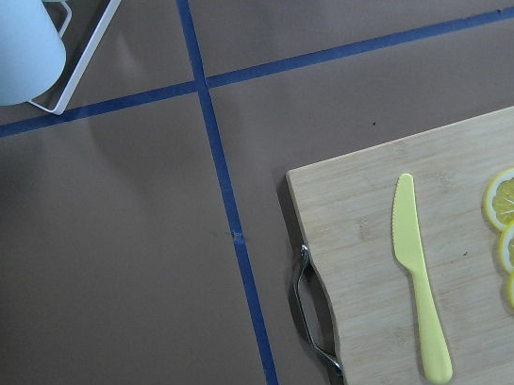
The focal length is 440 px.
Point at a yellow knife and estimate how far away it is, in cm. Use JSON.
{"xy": [406, 232], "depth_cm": 36.3}
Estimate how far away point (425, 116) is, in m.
0.38
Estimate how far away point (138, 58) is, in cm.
37.5
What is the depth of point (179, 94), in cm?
37.5
